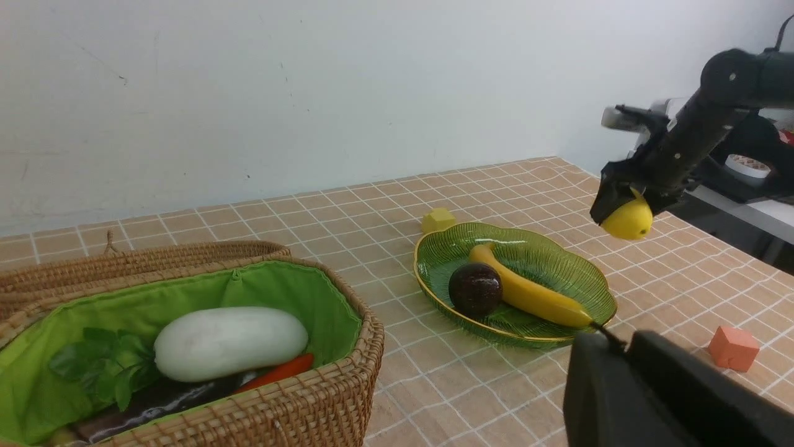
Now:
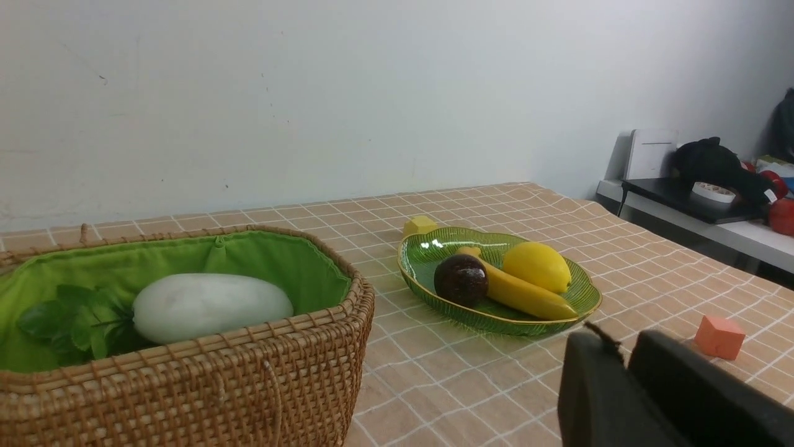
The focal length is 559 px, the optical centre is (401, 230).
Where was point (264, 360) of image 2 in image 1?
[275, 420]
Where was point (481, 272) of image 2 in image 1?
[495, 282]
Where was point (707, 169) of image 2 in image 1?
[743, 142]
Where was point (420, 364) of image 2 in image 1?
[431, 378]
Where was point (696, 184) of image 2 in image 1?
[729, 156]
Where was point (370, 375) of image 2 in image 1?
[381, 394]
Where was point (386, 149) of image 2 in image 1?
[407, 132]
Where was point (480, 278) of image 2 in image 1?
[494, 289]
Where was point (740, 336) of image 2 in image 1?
[754, 350]
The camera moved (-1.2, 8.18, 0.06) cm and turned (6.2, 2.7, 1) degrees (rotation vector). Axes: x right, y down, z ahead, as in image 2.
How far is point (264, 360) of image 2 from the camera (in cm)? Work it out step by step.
Same point in image 1: (275, 420)
Lens distortion: small
With the camera's turn undone = (275, 420) rotated by (-6.2, -2.7, -1) degrees = (245, 496)
Parallax in y = 496 - 360 = 136 px
Pixels from centre = 496 - 230 = 266 px
Depth = (focal length * move down - pixels from centre * move ahead) / parallax = (559 * 8.18 - 266 * 0.06) / 136 = (4572.62 - 15.96) / 136 = 4556.66 / 136 = 33.5 cm
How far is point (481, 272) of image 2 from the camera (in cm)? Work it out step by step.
Same point in image 1: (495, 282)
Lens distortion: small
With the camera's turn undone = (495, 282) rotated by (-6.2, -2.7, -1) degrees = (471, 342)
Parallax in y = 342 - 272 = 70 px
Pixels from centre = 342 - 230 = 112 px
Depth = (focal length * move down - pixels from centre * move ahead) / parallax = (559 * 8.18 - 112 * 0.06) / 70 = (4572.62 - 6.72) / 70 = 4565.9 / 70 = 65.2 cm
